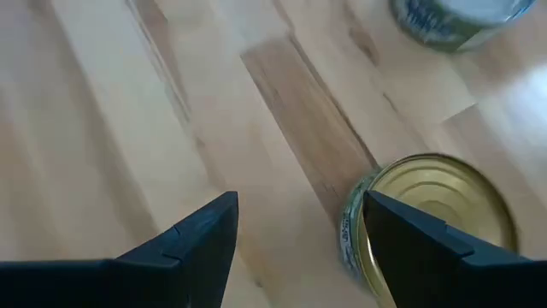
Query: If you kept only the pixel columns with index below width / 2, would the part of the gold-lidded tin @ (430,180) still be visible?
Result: no
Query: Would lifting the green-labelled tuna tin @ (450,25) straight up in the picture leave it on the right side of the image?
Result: yes
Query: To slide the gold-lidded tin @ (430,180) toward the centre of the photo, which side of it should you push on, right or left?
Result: right
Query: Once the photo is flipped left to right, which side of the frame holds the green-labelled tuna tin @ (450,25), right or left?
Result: left
